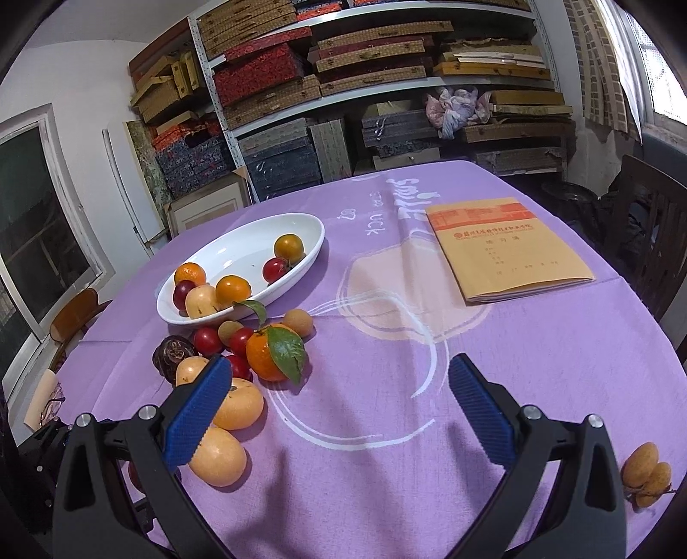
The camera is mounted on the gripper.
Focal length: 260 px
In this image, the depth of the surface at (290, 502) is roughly 12 cm.
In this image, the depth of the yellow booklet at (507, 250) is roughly 24 cm.
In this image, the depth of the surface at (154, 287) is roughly 46 cm.
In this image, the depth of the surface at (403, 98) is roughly 112 cm.
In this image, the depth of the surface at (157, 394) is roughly 21 cm.
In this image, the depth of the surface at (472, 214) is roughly 32 cm.
